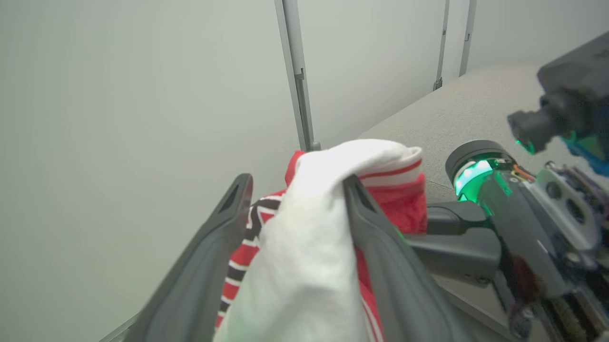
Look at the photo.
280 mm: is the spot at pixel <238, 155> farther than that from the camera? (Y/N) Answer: Y
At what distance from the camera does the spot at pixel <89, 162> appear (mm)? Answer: 426 mm
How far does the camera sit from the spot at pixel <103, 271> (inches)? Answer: 19.3 in
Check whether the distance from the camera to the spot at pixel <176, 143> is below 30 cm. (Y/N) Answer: N
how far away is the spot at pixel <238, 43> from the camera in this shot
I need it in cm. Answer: 55.6 cm
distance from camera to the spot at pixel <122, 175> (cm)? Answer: 46.8 cm
